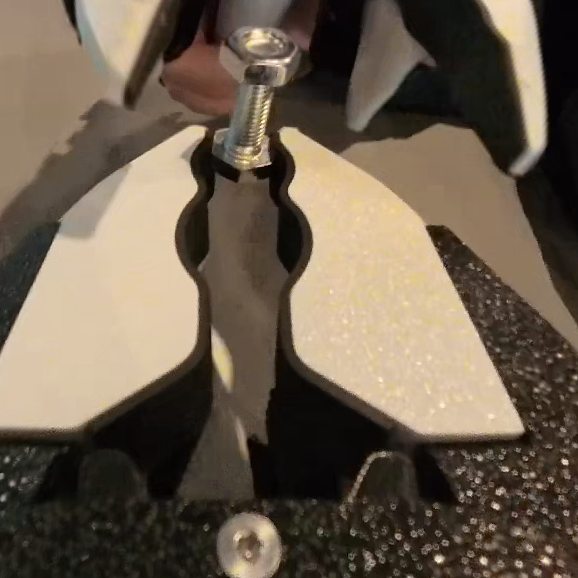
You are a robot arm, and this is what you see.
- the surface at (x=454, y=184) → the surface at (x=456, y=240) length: 7 in
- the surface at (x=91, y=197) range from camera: 4 in
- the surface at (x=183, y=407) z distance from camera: 3 in
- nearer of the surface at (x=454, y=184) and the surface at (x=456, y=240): the surface at (x=456, y=240)
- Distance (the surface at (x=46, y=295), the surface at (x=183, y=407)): 1 in
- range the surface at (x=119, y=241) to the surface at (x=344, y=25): 5 in
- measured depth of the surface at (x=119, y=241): 4 in
